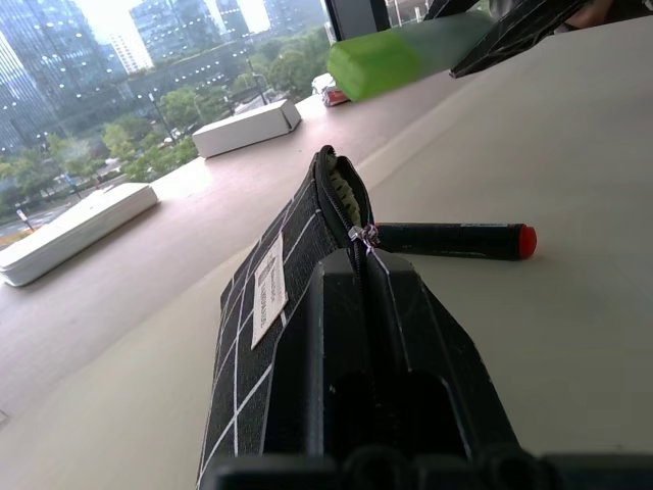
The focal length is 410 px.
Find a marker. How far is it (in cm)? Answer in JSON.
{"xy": [493, 240], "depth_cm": 20.7}
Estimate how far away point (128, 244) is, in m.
0.457
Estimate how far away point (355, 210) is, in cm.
13.5
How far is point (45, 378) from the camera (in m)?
0.275
